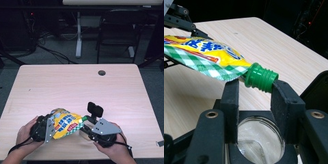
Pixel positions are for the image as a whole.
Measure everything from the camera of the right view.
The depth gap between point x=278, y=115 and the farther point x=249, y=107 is 20.9 centimeters.
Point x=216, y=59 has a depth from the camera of 12.8 centimeters.
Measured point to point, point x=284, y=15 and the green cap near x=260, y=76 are 167.8 centimeters apart.
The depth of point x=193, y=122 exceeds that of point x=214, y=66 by 13.0 centimeters.
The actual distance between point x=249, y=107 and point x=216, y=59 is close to 18.7 centimeters.
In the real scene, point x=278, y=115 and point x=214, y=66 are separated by 6.1 centimeters, point to point.
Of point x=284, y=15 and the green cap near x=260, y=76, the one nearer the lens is the green cap near x=260, y=76.
